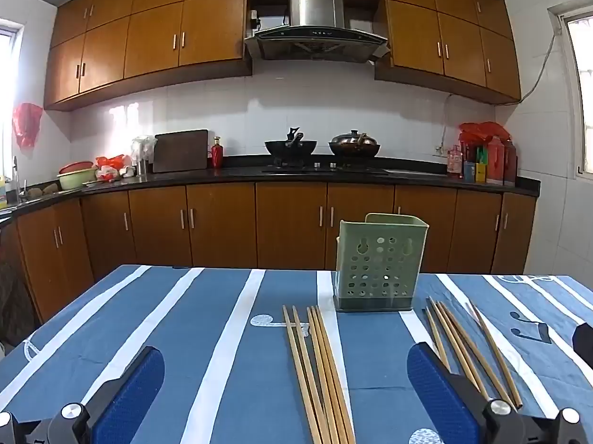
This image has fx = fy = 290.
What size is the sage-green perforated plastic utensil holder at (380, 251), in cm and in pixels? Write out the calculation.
Physical span ≈ 15.4 cm
Edge pixels: (377, 310), (384, 214)
Span in the image = sqrt((384 - 377)^2 + (310 - 214)^2) = 96 px
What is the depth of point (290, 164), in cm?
169.0
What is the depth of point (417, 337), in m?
0.371
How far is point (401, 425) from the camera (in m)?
0.233
